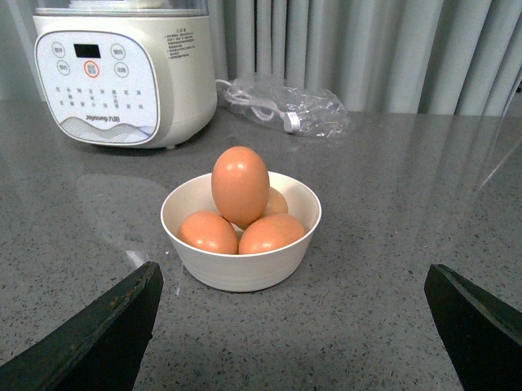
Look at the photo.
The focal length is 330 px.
To center on the white bowl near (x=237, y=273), the arm must translate left.
For the arm to point straight at the white bowl, its up/down shift in the gripper's own frame is 0.075 m down.
To center on the egg, the arm must translate left.
The estimated depth of the egg from the camera is 0.224 m.
The axial distance from the jaws to the white bowl is 0.080 m.
